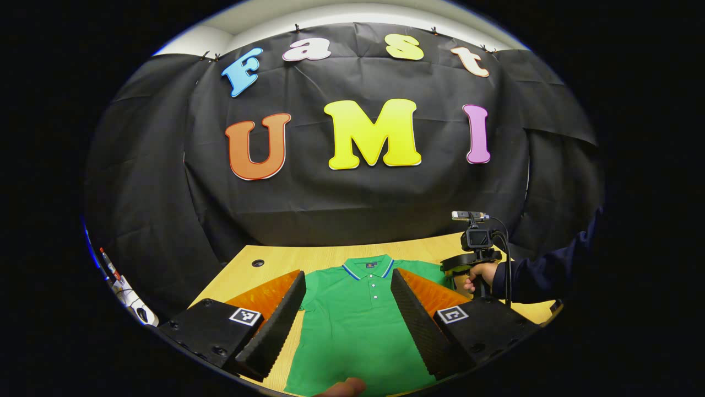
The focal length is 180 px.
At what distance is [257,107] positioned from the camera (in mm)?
567

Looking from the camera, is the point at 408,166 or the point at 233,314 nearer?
the point at 233,314

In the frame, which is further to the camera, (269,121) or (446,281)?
(269,121)

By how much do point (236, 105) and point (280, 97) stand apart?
23.0 centimetres

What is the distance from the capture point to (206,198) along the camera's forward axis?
0.62m

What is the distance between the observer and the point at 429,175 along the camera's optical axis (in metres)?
0.63

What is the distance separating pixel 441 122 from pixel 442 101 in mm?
125

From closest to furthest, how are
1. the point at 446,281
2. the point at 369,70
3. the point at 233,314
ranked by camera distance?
1. the point at 233,314
2. the point at 446,281
3. the point at 369,70

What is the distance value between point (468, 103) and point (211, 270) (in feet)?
4.99

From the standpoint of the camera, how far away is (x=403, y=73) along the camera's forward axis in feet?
1.75

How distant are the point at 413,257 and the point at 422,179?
1.095 feet

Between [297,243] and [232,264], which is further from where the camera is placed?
[297,243]

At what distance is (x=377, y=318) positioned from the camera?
0.32 m

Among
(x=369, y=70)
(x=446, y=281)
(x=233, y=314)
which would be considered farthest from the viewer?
(x=369, y=70)

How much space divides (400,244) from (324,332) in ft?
1.58

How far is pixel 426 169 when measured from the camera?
2.062ft

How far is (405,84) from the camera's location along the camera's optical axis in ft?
1.80

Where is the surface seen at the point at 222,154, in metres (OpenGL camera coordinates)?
(-0.568, 0.241, -0.598)

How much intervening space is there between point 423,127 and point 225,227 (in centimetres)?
100.9

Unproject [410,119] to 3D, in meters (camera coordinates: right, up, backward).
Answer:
(0.226, 0.365, -0.584)

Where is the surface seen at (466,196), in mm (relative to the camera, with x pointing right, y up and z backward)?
(490, 33, -634)

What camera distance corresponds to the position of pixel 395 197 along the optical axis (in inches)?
25.63

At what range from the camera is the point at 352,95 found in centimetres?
56.6
